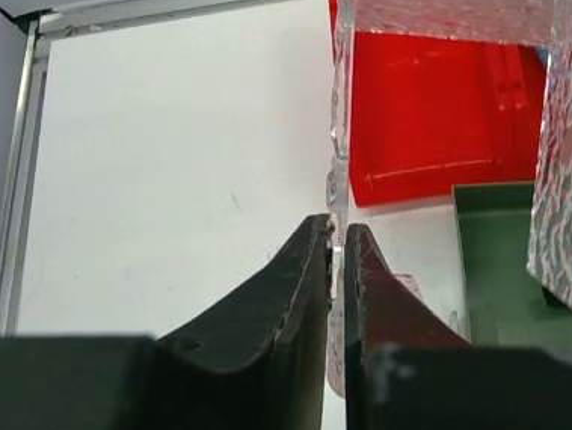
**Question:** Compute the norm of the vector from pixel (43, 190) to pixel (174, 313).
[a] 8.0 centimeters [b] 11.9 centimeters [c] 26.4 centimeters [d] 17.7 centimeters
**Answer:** d

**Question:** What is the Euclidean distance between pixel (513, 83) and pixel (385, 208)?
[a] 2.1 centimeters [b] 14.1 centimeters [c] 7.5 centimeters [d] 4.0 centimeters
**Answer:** b

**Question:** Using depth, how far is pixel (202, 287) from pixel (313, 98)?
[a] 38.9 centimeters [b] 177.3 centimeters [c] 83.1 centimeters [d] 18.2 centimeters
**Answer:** d

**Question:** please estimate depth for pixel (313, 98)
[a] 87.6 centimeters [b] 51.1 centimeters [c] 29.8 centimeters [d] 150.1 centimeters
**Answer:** b

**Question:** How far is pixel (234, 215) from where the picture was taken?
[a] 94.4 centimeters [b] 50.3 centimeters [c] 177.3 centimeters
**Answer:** b

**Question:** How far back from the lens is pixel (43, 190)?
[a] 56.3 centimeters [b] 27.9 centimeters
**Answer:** a

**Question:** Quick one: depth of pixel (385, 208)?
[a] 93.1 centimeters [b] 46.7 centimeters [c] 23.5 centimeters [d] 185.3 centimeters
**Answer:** b

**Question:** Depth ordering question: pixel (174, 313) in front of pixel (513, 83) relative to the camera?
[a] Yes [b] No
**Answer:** b

